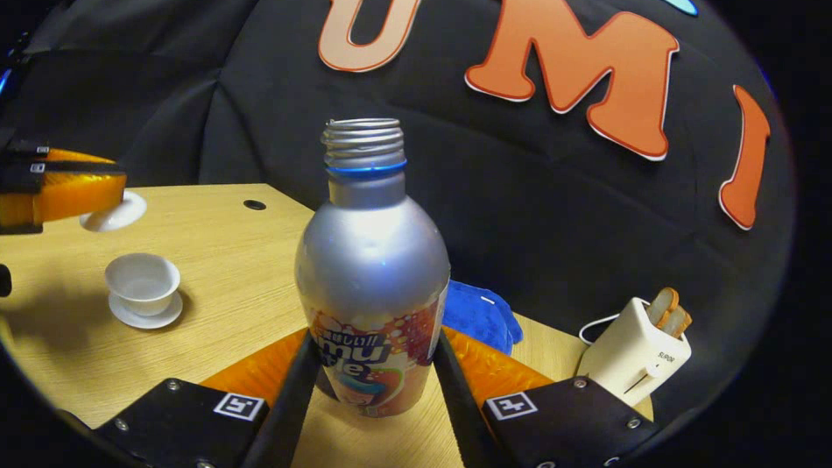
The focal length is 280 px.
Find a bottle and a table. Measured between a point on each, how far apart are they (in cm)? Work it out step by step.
Bottle: at (371, 274), depth ≈ 8.1 cm
Table: at (231, 274), depth ≈ 31.7 cm
Gap across the image ≈ 19.6 cm
Depth gap = 31.7 − 8.1 = 23.6 cm
Total distance = √(gap across the image² + depth gap²) = √(19.6² + 23.6²) = 30.7 cm
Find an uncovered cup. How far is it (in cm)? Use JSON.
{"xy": [142, 281], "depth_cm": 20.4}
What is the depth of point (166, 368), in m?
0.150
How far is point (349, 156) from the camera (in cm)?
8.0
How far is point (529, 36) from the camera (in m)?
0.293
